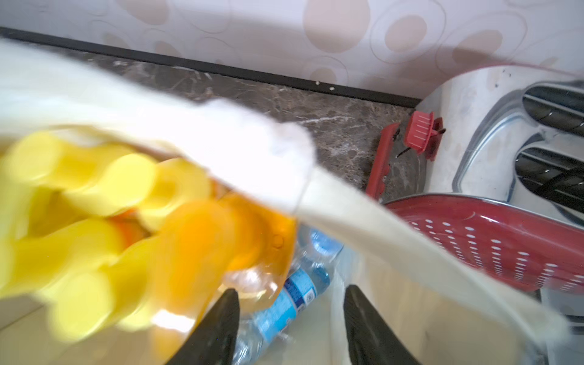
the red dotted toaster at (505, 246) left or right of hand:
right
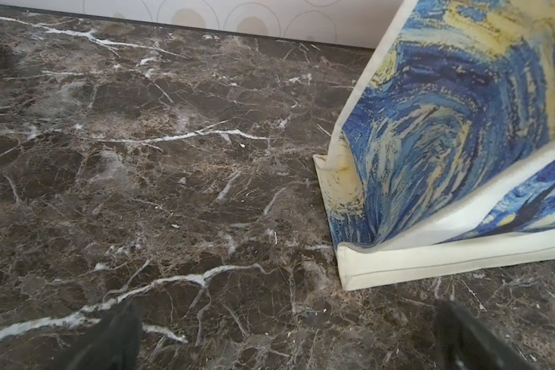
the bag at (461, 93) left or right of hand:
right
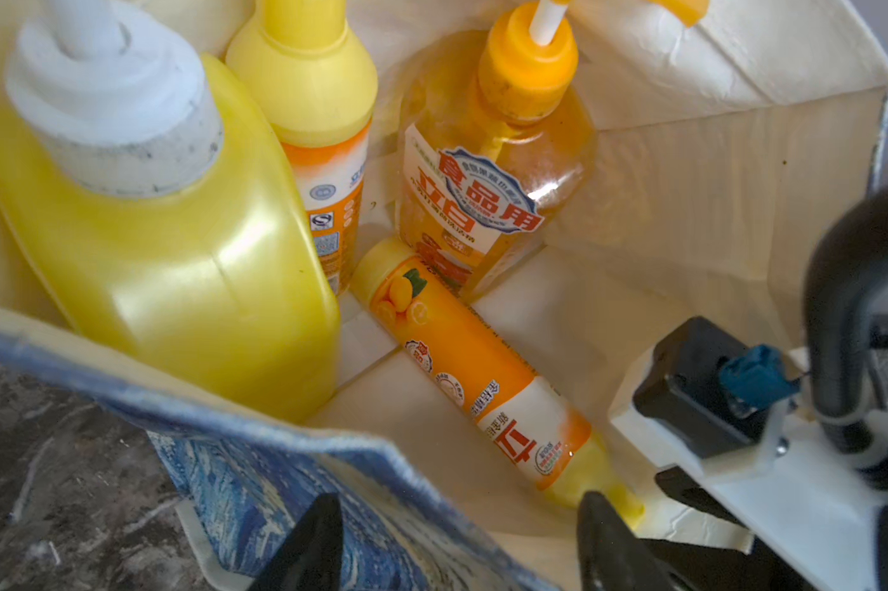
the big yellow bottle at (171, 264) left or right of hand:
left
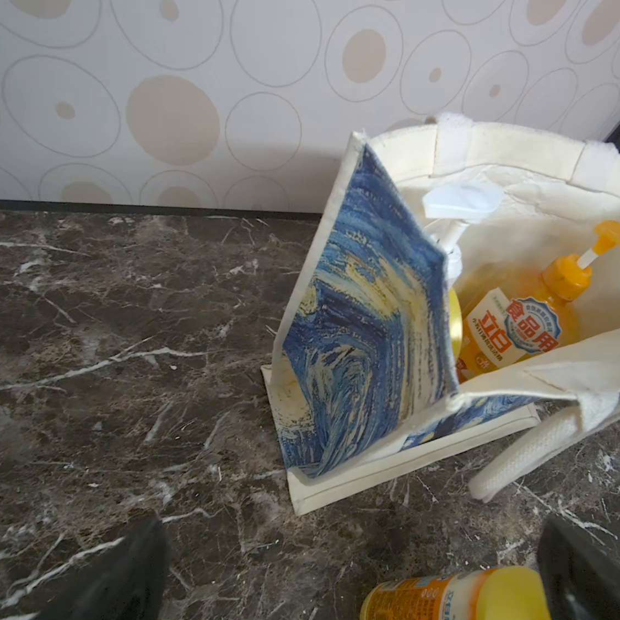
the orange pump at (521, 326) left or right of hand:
right
